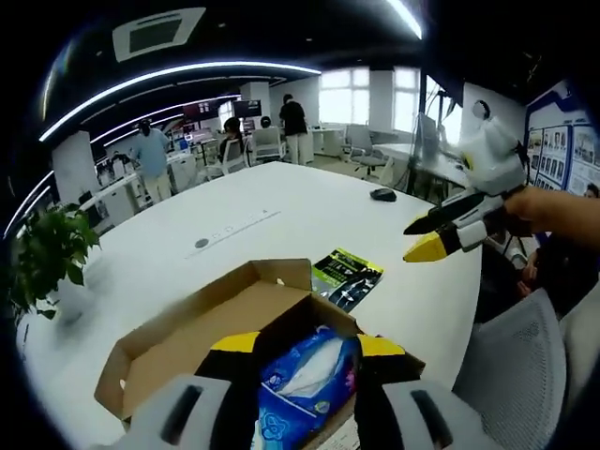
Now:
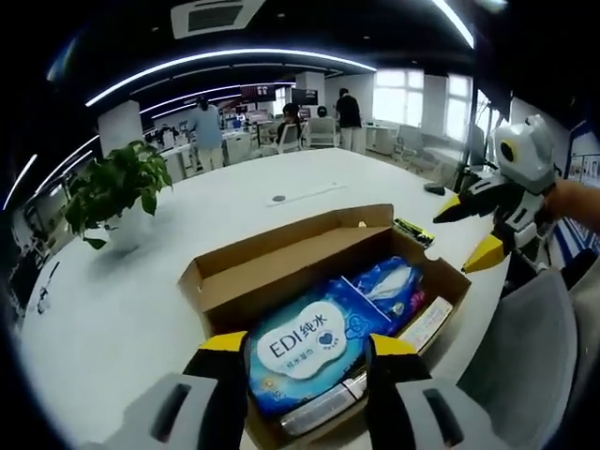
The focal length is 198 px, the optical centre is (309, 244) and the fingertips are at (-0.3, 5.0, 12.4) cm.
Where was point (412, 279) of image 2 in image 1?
[341, 363]
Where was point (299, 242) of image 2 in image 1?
[215, 308]
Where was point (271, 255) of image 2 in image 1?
[190, 327]
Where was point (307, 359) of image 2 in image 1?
out of view
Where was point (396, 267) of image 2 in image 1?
[321, 345]
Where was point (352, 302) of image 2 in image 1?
[264, 400]
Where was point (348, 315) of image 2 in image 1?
[263, 414]
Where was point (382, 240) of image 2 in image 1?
[302, 308]
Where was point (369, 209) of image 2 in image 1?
[286, 263]
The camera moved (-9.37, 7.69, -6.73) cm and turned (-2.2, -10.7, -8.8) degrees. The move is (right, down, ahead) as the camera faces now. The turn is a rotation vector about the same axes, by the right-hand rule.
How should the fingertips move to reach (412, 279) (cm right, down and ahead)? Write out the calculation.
Same point in image 1: (341, 363)
Lens distortion: too large to triangulate
Depth ≈ 24.2 cm
Right of the camera ≈ 14.0 cm
Down from the camera ≈ 4.8 cm
From the fingertips = (right, down, depth) - fingertips = (14.0, 4.8, 24.2) - (-0.3, 5.0, 12.4) = (14.3, -0.2, 11.8) cm
Is that point where the fingertips would close? no
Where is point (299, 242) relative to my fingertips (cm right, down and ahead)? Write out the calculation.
Same point in image 1: (215, 308)
Lens distortion: too large to triangulate
Depth ≈ 38.3 cm
Right of the camera = (x - centre x) × depth / focal length = (299 - 309) × 38.3 / 198 = -1.9 cm
Down from the camera = (y - centre y) × depth / focal length = (242 - 244) × 38.3 / 198 = -0.4 cm
From the fingertips = (right, down, depth) - fingertips = (-1.9, -0.4, 38.3) - (-0.3, 5.0, 12.4) = (-1.6, -5.4, 25.9) cm
Is that point where the fingertips would close? no
